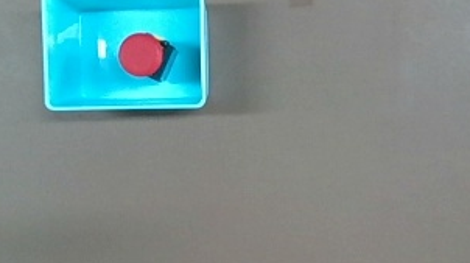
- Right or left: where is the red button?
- left
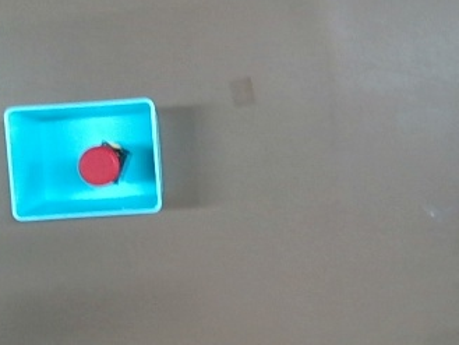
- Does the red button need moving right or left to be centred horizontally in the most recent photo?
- right
